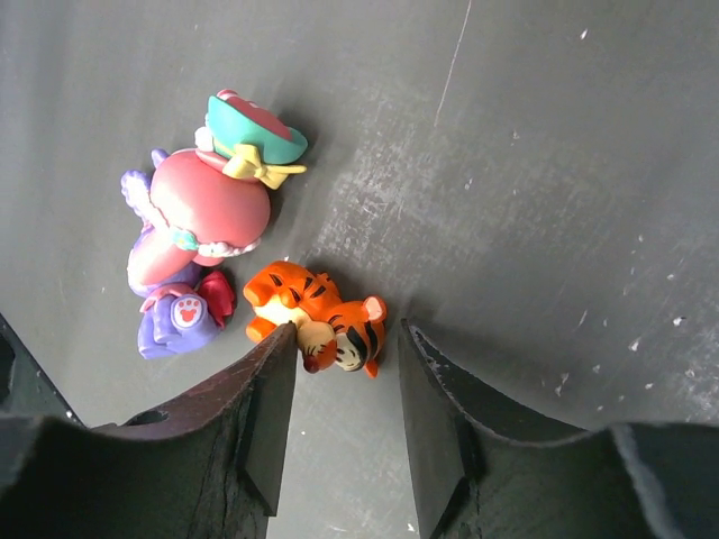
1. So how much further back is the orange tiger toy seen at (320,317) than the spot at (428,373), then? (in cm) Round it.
4 centimetres.
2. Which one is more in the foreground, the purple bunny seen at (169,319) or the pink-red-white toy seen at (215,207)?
The pink-red-white toy.
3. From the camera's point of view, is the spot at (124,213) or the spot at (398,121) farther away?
The spot at (124,213).
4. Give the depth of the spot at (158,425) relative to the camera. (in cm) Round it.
7 centimetres.
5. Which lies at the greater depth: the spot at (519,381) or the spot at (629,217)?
The spot at (519,381).
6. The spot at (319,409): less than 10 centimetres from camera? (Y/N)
N.
